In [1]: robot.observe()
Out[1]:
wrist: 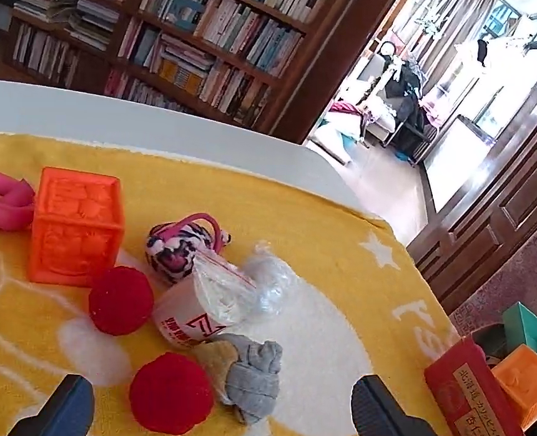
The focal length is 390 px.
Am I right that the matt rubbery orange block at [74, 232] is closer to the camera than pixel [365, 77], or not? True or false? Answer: True.
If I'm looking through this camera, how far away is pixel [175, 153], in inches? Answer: 15.3 in.
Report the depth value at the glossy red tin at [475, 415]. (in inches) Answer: 10.2 in.
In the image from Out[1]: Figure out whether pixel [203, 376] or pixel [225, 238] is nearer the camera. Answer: Pixel [203, 376].
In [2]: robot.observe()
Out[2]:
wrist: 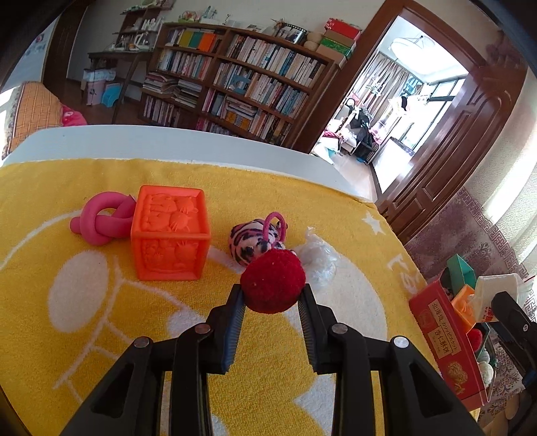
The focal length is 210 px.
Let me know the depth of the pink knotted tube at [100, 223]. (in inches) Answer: 4.8 in.
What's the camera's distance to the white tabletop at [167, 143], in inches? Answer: 11.3 in.
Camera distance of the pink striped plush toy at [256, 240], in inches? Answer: 6.1 in.
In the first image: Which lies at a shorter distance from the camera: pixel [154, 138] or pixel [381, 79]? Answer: Pixel [154, 138].
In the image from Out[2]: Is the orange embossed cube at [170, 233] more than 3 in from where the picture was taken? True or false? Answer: True.
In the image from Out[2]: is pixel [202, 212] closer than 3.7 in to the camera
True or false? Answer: False.
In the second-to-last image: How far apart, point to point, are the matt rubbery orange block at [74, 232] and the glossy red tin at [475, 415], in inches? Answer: 13.1 in.
